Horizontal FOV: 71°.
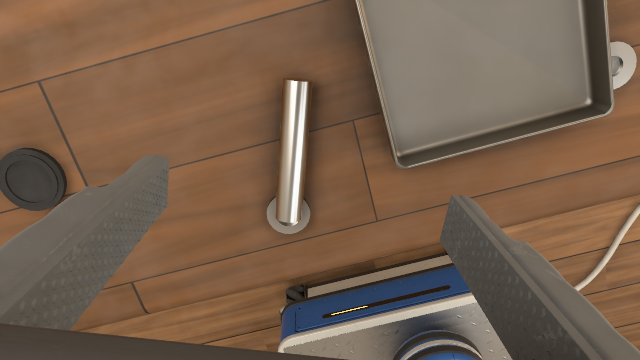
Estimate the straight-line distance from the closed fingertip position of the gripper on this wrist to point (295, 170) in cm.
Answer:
13.5

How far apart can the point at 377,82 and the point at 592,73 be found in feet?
0.53

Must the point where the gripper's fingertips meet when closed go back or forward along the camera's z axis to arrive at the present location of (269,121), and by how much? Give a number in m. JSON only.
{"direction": "forward", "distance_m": 0.143}

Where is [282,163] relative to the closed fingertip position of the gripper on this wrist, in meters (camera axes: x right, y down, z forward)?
(-0.024, -0.022, 0.134)

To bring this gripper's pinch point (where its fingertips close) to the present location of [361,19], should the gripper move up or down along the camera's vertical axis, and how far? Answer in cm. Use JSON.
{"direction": "up", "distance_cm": 11.7}

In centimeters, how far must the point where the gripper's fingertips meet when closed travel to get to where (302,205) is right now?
15.3

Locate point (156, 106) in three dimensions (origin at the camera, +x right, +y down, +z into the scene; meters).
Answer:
(-0.126, -0.057, 0.345)

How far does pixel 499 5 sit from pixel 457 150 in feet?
0.35

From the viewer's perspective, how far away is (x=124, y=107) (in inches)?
13.57

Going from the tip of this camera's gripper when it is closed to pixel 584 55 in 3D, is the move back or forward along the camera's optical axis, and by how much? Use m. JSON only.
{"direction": "forward", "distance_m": 0.122}

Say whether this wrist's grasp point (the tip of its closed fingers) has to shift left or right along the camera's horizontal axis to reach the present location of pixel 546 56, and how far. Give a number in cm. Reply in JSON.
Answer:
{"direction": "right", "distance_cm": 17.2}

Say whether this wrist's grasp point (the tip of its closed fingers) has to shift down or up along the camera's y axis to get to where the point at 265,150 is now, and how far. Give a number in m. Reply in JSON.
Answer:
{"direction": "up", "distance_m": 0.033}

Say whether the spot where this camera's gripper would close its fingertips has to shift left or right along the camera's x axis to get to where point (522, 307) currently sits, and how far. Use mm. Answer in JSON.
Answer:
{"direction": "right", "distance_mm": 66}

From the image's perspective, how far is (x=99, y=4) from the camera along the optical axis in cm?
32.0

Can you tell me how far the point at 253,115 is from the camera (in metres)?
0.35

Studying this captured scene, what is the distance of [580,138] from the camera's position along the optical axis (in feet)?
1.19

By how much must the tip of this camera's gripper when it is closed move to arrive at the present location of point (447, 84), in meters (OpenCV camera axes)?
(0.101, -0.082, 0.131)

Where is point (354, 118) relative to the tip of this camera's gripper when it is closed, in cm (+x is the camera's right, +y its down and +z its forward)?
(3.2, -5.8, 14.4)

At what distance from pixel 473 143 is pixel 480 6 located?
0.322ft

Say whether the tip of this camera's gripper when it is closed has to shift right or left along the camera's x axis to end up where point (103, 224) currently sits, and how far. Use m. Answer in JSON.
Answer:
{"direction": "left", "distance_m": 0.061}
